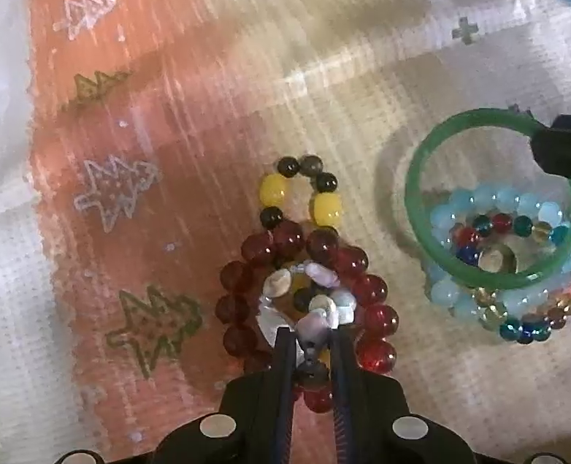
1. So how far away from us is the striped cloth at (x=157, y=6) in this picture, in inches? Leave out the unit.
9.1
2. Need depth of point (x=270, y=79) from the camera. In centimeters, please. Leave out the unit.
20.7
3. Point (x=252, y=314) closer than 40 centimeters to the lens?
yes
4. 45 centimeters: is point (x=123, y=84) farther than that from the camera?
no
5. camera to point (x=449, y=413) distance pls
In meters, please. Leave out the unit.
0.160
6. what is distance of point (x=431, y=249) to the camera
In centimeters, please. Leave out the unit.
17.2
